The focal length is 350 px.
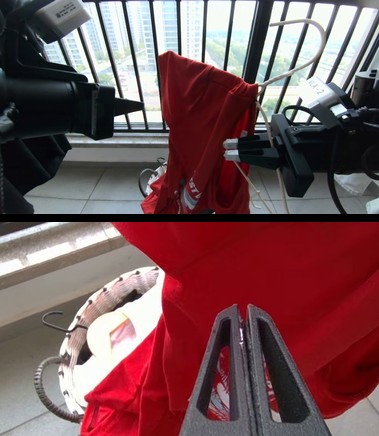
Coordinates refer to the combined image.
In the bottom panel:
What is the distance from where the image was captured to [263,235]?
9.13 inches

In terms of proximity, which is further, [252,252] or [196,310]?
[196,310]

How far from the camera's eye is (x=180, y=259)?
0.259m

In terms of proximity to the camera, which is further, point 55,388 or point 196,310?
point 55,388

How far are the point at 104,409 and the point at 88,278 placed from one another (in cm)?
47.2

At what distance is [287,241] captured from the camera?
0.752 ft

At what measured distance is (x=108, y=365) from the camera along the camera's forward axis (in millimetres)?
676

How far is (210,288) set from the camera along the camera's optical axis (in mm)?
276

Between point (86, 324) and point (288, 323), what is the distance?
0.539 m

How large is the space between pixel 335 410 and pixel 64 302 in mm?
856

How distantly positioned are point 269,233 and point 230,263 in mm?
38

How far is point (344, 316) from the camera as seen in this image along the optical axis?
0.250 m

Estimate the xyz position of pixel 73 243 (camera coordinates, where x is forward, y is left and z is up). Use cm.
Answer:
(86.4, 27.6, 20.4)

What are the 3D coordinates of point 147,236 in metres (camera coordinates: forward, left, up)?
(0.254, 0.029, 0.066)

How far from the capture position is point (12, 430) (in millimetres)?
937

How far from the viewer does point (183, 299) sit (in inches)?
11.66

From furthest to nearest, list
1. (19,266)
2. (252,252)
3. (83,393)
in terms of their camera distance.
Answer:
(19,266)
(83,393)
(252,252)
